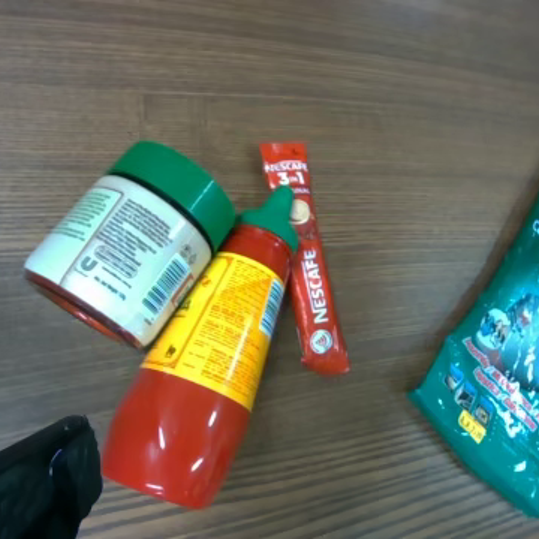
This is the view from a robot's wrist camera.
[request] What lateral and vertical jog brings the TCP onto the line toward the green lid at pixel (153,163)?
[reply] left: 8.3 cm; up: 1.8 cm
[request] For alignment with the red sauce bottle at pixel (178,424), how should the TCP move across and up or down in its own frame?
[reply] left: 6.6 cm; down: 8.1 cm
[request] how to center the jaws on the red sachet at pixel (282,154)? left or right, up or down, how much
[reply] left: 3.2 cm; up: 0.1 cm
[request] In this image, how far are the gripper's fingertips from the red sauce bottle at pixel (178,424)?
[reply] 13.7 cm
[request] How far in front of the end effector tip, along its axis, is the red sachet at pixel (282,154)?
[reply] 24.6 cm
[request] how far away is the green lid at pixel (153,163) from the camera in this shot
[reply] 22.6 cm
